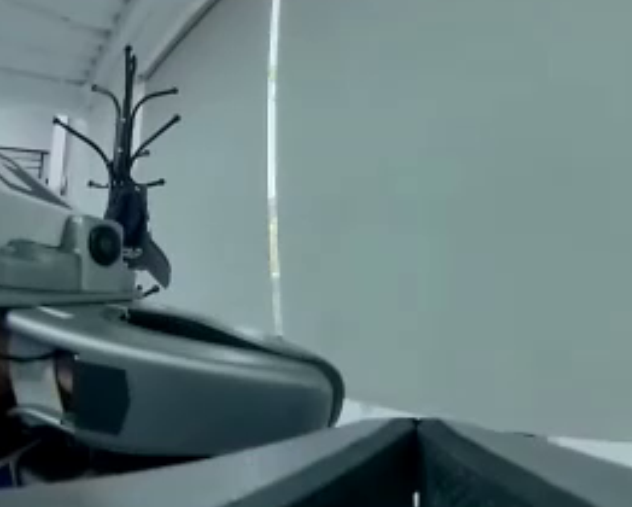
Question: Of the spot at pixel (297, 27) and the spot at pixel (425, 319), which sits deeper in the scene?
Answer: the spot at pixel (297, 27)

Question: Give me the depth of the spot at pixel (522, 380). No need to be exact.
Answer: about 707 millimeters

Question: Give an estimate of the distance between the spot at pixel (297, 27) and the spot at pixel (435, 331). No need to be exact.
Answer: about 1221 millimeters

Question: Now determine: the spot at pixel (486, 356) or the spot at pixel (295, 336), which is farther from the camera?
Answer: the spot at pixel (295, 336)

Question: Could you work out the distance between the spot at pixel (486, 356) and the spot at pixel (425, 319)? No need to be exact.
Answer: about 183 millimeters

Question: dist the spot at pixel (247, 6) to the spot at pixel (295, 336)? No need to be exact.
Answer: about 1545 millimeters

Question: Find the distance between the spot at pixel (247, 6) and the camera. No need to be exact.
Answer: about 1612 millimeters

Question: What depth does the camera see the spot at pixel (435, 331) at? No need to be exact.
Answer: about 876 millimeters

